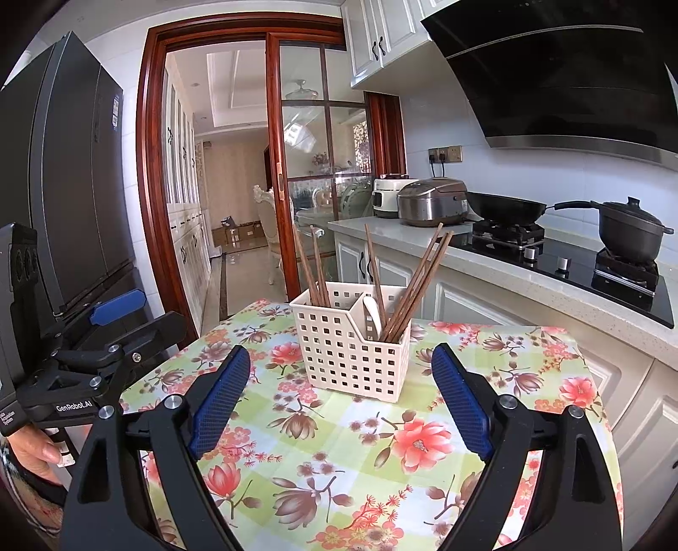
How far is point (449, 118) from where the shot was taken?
1.142 metres

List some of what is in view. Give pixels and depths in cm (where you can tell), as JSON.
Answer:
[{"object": "small table", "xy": [322, 475], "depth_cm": 23.8}, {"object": "dark fridge", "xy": [72, 204]}, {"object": "cream perforated utensil basket", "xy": [352, 350], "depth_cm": 32.6}, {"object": "white spoon", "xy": [373, 316], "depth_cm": 35.9}]

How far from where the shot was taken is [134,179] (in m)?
0.960

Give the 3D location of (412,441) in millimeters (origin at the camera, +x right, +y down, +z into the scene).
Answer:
(88, 200, 272)

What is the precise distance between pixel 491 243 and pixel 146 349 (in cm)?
88.1

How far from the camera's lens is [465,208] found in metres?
1.084

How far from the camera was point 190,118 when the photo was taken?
2560mm

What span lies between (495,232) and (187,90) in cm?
338.1

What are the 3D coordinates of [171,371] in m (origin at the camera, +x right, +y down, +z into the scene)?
(-0.341, 0.183, 0.421)

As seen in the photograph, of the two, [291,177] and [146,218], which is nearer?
[146,218]

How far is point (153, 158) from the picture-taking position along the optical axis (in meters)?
1.034

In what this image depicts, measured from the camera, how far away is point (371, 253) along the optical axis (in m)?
0.367

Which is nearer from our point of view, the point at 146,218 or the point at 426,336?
the point at 426,336

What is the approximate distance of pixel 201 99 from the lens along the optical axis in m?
2.476

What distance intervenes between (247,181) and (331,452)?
6.066 metres

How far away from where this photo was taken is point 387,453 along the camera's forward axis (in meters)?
0.261

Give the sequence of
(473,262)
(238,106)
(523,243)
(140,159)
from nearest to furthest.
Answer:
(473,262)
(523,243)
(140,159)
(238,106)

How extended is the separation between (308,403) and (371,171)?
1.624 metres
